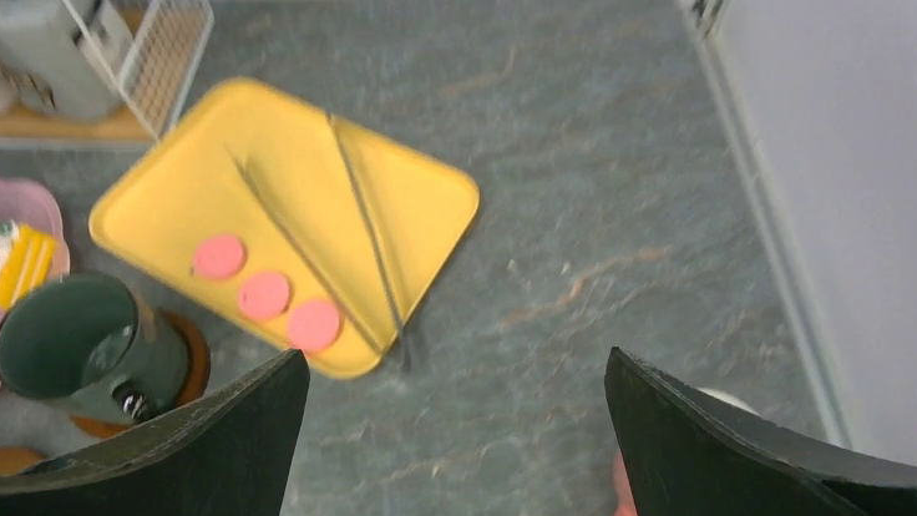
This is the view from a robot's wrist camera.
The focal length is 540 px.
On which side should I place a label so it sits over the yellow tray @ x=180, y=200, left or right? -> Left.
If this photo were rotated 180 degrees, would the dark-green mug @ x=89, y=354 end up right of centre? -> Yes.
